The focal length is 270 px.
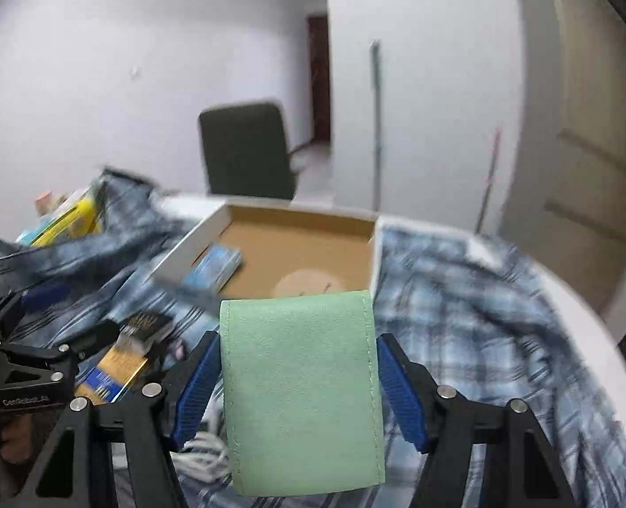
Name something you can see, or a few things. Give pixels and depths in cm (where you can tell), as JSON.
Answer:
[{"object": "open cardboard box", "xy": [368, 254]}, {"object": "folded green cloth", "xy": [302, 391], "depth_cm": 10.2}]

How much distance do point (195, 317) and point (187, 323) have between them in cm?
1.1

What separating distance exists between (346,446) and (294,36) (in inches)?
163.00

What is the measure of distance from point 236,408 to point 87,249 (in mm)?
337

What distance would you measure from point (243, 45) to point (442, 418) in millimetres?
3070

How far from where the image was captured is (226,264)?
313 mm

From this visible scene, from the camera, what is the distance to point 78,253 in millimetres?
264

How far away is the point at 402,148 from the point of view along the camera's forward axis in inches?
48.50

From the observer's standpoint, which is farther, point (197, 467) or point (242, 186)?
point (242, 186)

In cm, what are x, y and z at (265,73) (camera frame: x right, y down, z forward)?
(-50.7, -207.8, 257.4)

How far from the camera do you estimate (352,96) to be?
1180 millimetres

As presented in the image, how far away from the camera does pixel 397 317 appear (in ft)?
0.910

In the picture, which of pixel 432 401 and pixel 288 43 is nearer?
pixel 432 401

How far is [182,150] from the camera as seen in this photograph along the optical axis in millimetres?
1898

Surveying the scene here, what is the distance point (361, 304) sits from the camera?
12.3 centimetres

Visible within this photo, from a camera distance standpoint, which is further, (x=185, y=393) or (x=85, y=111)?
(x=85, y=111)

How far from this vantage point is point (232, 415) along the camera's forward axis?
9.4 cm

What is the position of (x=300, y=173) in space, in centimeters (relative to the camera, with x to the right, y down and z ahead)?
(-13.4, -92.6, 302.5)
